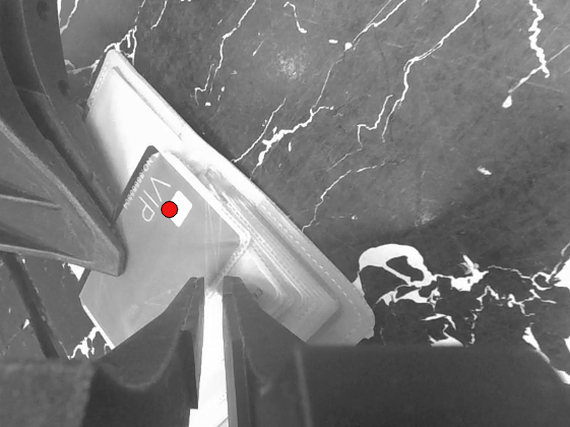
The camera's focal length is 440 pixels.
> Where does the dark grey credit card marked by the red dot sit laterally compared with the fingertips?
Left by 17 millimeters.
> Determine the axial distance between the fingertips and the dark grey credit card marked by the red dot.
Approximately 31 millimeters.
